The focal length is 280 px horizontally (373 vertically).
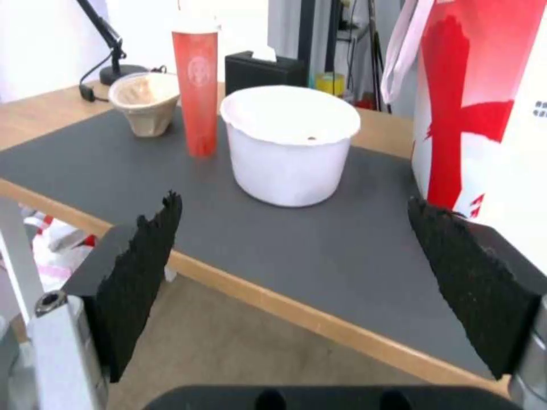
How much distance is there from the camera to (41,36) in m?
1.060

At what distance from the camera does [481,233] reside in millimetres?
92

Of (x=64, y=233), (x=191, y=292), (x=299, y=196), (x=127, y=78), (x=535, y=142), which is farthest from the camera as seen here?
(x=191, y=292)

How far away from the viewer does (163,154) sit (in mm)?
551

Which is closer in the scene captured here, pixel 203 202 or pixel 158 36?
pixel 203 202

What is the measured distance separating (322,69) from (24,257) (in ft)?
4.527

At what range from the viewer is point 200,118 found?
1.668 feet

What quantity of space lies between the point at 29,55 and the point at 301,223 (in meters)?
1.241

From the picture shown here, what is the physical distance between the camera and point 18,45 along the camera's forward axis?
1017 millimetres

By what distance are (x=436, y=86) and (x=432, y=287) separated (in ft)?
0.632

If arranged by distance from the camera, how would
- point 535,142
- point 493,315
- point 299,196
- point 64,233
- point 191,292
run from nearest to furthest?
point 493,315
point 535,142
point 299,196
point 64,233
point 191,292

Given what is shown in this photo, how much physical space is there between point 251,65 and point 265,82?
0.053 metres

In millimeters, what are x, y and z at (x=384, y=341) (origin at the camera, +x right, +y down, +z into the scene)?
(117, 110, 291)

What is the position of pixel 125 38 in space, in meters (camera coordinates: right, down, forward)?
(-0.607, -0.506, 1.118)

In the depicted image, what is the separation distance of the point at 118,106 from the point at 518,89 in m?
0.601

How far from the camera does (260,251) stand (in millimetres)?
372

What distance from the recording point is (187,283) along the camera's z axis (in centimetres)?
142.5

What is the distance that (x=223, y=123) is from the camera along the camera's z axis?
2.280 feet

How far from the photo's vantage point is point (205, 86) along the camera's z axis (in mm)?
488

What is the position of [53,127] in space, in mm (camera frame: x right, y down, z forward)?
(-493, -129, 614)

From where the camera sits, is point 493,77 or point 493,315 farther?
point 493,77

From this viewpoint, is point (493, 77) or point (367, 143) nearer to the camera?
point (493, 77)

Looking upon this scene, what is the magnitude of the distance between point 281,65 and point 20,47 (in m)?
1.013
